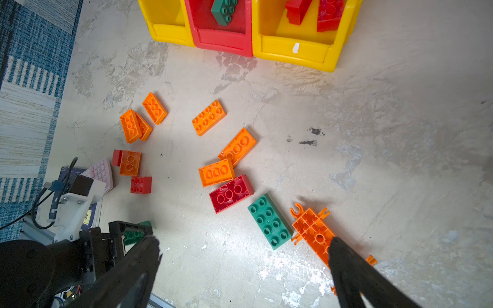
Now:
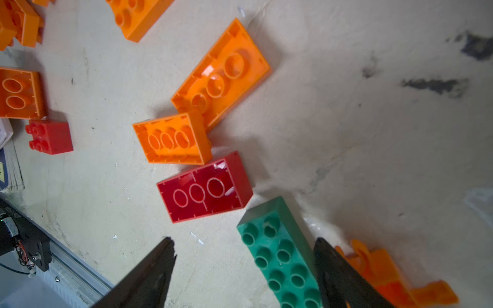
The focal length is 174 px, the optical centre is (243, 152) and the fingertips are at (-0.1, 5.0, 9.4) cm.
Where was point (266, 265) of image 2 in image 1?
[262, 222]
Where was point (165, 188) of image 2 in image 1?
[213, 195]
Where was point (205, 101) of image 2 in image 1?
[232, 155]
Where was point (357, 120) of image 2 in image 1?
[289, 156]
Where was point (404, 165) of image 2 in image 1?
[308, 170]
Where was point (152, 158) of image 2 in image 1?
[205, 184]
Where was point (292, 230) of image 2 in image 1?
[271, 203]
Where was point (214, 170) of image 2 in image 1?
[237, 180]
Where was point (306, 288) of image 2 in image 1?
[280, 229]
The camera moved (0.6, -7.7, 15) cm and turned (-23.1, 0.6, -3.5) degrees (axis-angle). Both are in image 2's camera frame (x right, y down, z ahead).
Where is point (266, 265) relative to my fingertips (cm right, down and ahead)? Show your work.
In image 1: (262, 222)
Lens distortion: small
With the camera's turn undone = (262, 222) rotated by (23.1, -0.6, 3.5) degrees = (257, 149)
Parallax in y = 149 - 265 = -116 px
Pixels from centre = 149 - 152 = -3 px
Depth = (focal length · move down - pixels from centre · move ahead) / parallax = (174 · (-7.7) - (-3) · 15) / (-116) = (-1339.8 - (-45)) / (-116) = -1294.8 / (-116) = 11.2 cm
Right of the camera ≈ 1.5 cm
Down from the camera ≈ 6.8 cm
Offset = (right, down, depth) - fingertips = (1.5, 6.8, 11.2) - (-0.1, 5.0, 9.4) = (1.6, 1.8, 1.8) cm
Would the fingertips close on that exact spot? no
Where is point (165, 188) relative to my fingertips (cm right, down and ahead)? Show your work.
In image 1: (213, 195)
Lens distortion: small
With the camera's turn undone = (213, 195) rotated by (23.1, -0.6, 3.5) degrees = (211, 122)
Parallax in y = 122 - 188 = -66 px
Pixels from centre = 122 - 152 = -30 px
Depth = (focal length · move down - pixels from centre · move ahead) / parallax = (174 · (-7.7) - (-30) · 15) / (-66) = (-1339.8 - (-450)) / (-66) = -889.8 / (-66) = 13.5 cm
Right of the camera = (x - centre x) · depth / focal length = (165 - 243) · 13.5 / 174 = -6.1 cm
Down from the camera = (y - centre y) · depth / focal length = (188 - 152) · 13.5 / 174 = 2.8 cm
Offset = (right, down, depth) - fingertips = (-6.1, 2.8, 13.5) - (-0.1, 5.0, 9.4) = (-6.0, -2.2, 4.1) cm
Would the fingertips close on that exact spot? no
